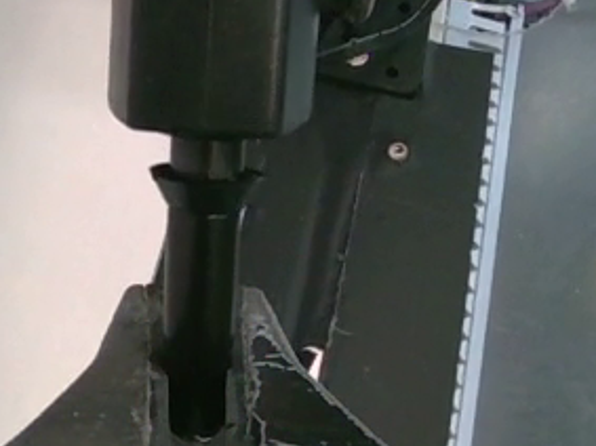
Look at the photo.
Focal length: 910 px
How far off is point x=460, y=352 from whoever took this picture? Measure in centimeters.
Approximately 41.1cm.

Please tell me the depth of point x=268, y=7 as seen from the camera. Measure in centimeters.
Its depth is about 9.4cm.

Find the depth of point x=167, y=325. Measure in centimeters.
Roughly 11.4cm from the viewpoint.

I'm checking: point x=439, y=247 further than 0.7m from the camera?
no

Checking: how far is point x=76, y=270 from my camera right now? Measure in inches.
That's 15.7in.

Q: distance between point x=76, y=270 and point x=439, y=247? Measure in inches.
Roughly 6.6in in a straight line.

